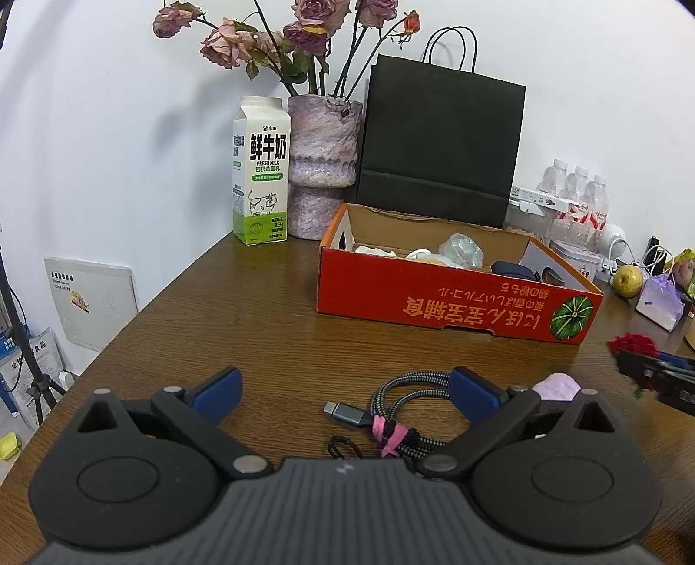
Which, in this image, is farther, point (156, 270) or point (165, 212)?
point (156, 270)

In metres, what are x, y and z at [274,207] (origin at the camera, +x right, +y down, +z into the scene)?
(-0.111, -0.128, 0.484)

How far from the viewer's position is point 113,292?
0.732m

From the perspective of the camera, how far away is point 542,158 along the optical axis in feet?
1.793

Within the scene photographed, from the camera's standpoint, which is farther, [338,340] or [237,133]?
[237,133]

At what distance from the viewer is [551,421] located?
0.078m

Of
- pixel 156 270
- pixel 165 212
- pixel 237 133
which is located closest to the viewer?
pixel 237 133

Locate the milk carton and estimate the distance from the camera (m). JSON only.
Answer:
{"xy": [261, 174], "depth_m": 0.448}

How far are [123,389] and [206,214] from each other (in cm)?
52.2

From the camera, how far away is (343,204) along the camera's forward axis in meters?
0.487

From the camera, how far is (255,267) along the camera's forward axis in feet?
1.369

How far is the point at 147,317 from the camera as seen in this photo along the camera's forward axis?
0.934 feet

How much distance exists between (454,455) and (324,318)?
266 millimetres

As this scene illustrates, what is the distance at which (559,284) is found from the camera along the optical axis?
38.1 cm

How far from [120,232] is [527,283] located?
0.851 m

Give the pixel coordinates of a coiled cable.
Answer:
(404, 409)

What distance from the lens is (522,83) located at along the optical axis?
48.1 cm

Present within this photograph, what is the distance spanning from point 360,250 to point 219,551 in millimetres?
464

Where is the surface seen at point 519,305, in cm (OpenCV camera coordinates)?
(17.9, 1.7, 30.1)
